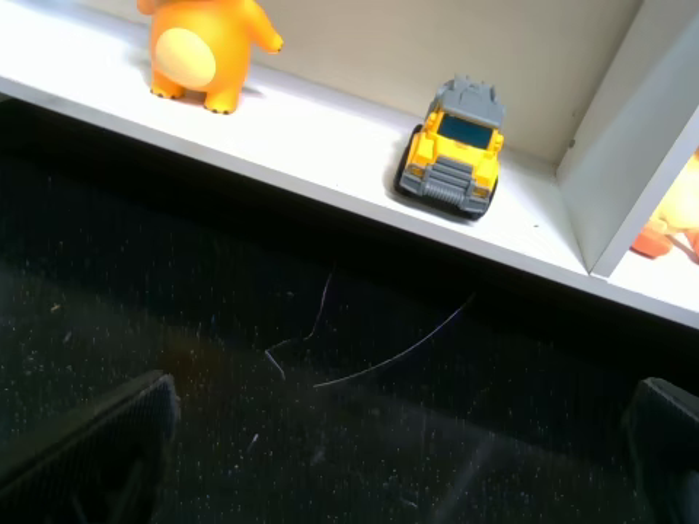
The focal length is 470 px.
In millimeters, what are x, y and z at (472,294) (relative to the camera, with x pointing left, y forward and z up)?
(-107, 404, -28)

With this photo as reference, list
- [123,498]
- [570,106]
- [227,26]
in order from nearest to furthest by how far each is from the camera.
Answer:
[123,498] → [227,26] → [570,106]

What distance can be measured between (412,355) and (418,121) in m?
0.230

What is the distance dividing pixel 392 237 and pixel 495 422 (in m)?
0.203

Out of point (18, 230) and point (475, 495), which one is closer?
point (475, 495)

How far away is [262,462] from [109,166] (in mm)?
314

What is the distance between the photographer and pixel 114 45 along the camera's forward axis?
416mm

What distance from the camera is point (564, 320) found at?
40.5cm

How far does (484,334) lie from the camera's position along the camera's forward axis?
36.4 centimetres

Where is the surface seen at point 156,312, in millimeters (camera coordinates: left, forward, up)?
(123, 308, -32)

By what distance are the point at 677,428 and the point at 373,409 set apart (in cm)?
21.7

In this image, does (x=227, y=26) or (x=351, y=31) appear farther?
(x=351, y=31)

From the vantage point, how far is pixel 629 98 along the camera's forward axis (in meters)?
0.322

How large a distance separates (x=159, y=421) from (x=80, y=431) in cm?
2.3

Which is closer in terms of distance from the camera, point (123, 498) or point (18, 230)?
point (123, 498)

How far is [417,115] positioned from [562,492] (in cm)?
34.0

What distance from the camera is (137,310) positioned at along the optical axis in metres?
0.305

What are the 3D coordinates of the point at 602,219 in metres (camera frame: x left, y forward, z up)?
(-0.168, 0.303, 0.028)

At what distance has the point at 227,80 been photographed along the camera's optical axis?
0.341 metres

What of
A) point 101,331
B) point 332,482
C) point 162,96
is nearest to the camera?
point 332,482

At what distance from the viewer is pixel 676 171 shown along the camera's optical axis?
25.1 cm

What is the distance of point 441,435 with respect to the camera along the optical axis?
0.279m

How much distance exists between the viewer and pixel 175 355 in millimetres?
283
